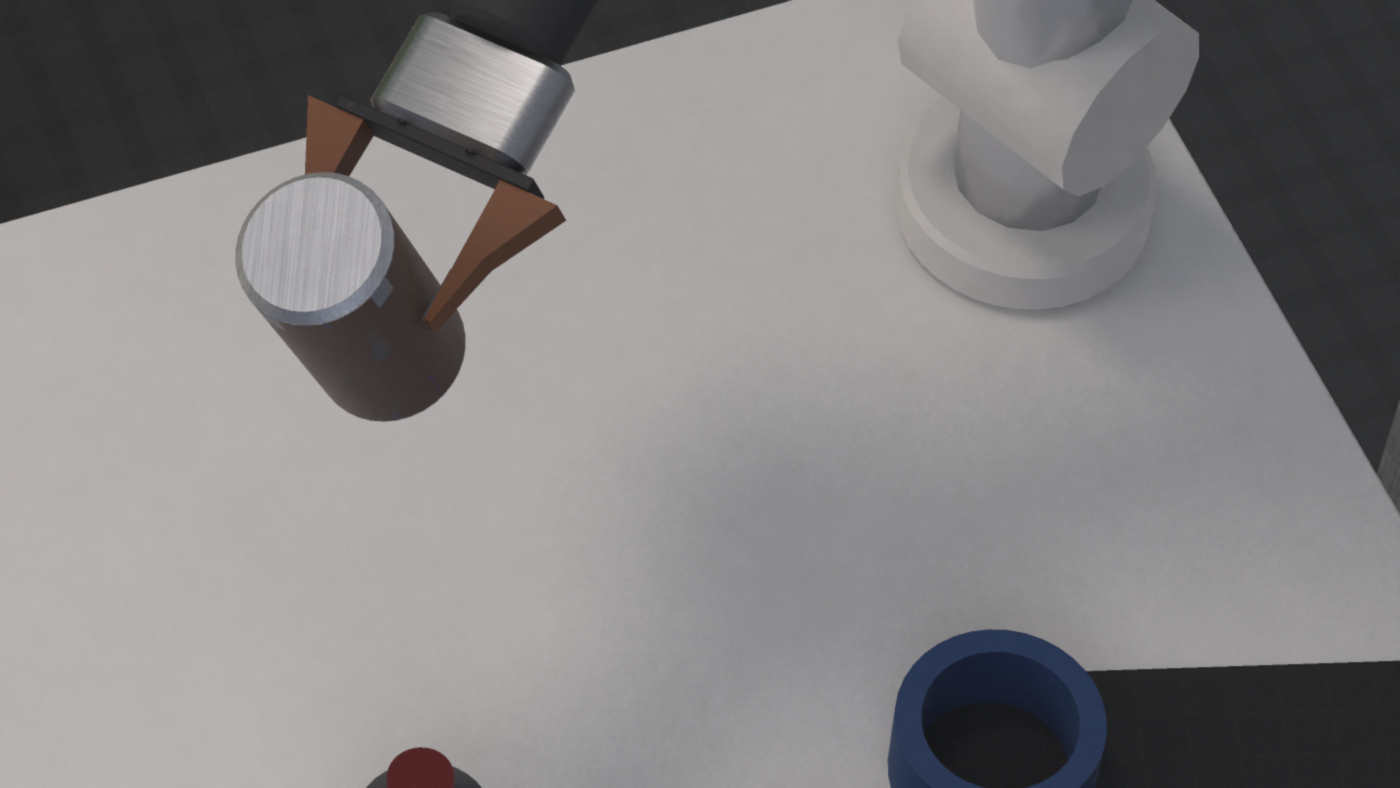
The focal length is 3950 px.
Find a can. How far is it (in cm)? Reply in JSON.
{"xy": [348, 296], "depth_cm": 156.7}
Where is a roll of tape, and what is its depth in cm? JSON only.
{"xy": [1002, 680], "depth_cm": 192.9}
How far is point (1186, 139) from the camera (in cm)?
321.6
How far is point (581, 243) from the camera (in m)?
2.101
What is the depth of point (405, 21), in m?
3.262
